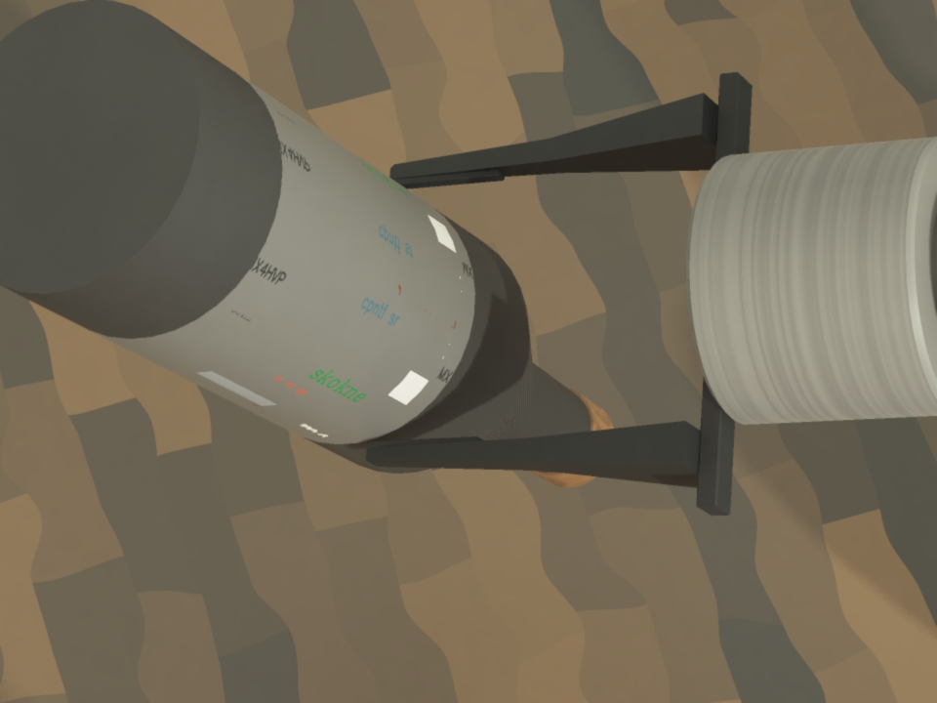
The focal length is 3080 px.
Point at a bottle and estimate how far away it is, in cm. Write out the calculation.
Pixel: (253, 247)
Edge pixels: (224, 397), (349, 150)
Span in the image = √((349 − 224)² + (397 − 150)²) = 277 px
Physical span ≈ 7.4 cm
Depth = focal length × physical span / span in the image = 3080 × 7.4 / 277 = 82.3 cm
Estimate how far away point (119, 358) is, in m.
1.142
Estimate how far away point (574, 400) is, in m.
0.983
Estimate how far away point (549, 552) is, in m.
1.101
